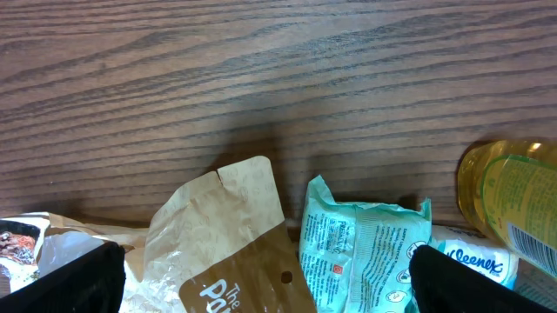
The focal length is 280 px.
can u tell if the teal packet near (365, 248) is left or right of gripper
The teal packet near (365, 248)? right.
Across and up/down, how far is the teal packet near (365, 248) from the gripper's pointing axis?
Go 5.0 cm to the right and 4.1 cm down.
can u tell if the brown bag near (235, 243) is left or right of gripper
The brown bag near (235, 243)? left.
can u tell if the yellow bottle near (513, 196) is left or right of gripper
The yellow bottle near (513, 196)? right.
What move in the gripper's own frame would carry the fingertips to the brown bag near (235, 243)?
Using the gripper's own axes, the move from the fingertips to the brown bag near (235, 243) is 2.1 cm to the left, 3.2 cm down and 4.2 cm forward.
